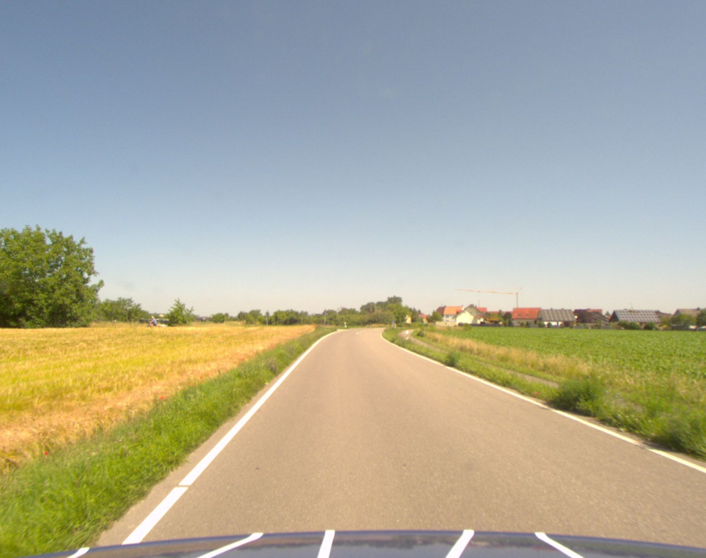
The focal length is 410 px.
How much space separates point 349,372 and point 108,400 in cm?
683

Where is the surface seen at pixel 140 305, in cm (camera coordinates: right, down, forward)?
(-3626, 467, 6739)

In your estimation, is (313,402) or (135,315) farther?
(135,315)

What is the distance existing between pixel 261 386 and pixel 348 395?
219 cm

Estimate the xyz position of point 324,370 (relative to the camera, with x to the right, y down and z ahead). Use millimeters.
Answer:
(-1049, 3140, 13677)

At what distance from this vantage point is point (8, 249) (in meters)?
36.6

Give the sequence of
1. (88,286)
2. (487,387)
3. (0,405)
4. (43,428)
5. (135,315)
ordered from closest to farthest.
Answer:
(43,428), (0,405), (487,387), (88,286), (135,315)

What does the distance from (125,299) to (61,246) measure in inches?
1207

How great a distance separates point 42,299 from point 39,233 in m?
6.54

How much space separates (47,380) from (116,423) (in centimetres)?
875

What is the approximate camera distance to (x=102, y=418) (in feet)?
21.9

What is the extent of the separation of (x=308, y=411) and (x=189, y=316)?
56928 millimetres

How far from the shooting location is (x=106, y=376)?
12.7 m

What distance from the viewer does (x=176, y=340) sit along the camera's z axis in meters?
30.5

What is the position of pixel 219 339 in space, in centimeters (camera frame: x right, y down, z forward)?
(-1160, 524, 3410)

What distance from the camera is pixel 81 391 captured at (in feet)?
31.3

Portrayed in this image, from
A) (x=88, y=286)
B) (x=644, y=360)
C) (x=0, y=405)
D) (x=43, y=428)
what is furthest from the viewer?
(x=88, y=286)

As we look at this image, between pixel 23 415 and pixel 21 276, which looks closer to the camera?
pixel 23 415

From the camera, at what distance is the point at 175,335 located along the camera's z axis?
3561 cm

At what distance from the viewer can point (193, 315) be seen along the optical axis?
59471 mm

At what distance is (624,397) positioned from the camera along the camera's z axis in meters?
12.1

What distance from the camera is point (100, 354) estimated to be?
62.9 feet

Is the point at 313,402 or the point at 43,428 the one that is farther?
the point at 313,402
